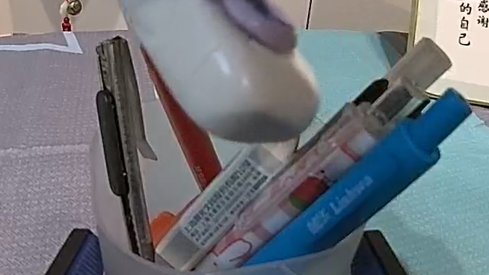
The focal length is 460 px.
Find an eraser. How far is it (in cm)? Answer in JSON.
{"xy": [223, 67], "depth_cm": 6.8}
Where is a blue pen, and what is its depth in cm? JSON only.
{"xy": [357, 194], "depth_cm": 8.4}
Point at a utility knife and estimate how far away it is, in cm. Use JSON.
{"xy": [122, 142], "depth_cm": 10.5}
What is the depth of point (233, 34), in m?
0.070
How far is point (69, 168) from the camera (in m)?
0.248
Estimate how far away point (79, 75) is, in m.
0.347
